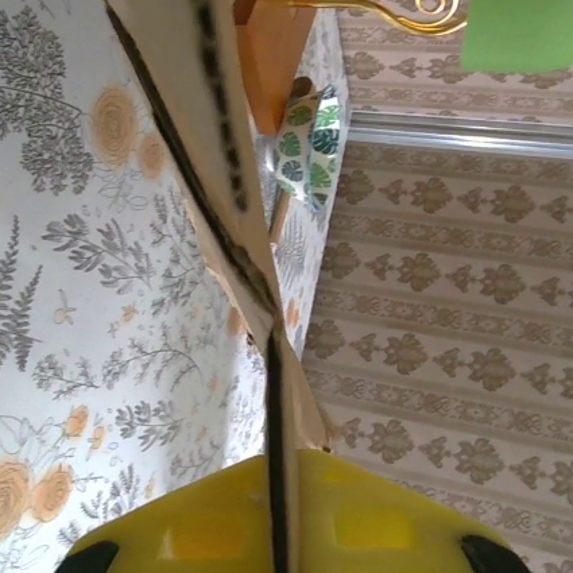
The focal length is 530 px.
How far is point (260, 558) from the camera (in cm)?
6.2
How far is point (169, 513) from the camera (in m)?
0.070
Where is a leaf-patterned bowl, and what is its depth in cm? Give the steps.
Pixel: (306, 150)
Edge pixels: (297, 199), (317, 93)
Size in pixels = sqrt((317 - 297)**2 + (199 - 93)**2) = 108 px
True size ~ 9.9 cm
Depth = focal length * true size / size in pixels = 530 * 9.9 / 108 = 48.6 cm
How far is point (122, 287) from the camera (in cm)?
31.0
